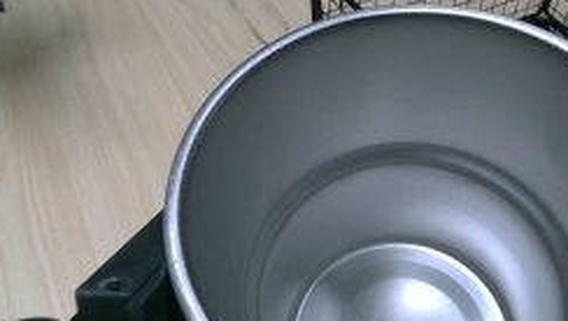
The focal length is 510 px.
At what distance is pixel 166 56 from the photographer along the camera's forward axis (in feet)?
1.334

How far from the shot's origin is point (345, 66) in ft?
0.288

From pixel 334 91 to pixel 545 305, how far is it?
0.058 m

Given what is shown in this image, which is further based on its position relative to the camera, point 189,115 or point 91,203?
point 189,115

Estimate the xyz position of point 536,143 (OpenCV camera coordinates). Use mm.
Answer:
(46, -3, 86)

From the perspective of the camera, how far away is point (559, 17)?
0.394 metres

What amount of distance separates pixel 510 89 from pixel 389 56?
22mm

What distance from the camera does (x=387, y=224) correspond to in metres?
0.113

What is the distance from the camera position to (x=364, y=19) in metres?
0.083

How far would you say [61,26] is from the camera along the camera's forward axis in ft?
1.452

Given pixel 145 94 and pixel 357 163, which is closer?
pixel 357 163

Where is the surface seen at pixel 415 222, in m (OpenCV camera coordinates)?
(0.030, 0.014, 0.112)

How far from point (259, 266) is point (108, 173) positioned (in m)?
0.263

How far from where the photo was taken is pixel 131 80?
15.45 inches

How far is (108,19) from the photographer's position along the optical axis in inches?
17.51

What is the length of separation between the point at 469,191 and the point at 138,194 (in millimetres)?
254

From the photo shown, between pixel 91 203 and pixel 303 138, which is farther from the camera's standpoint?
pixel 91 203
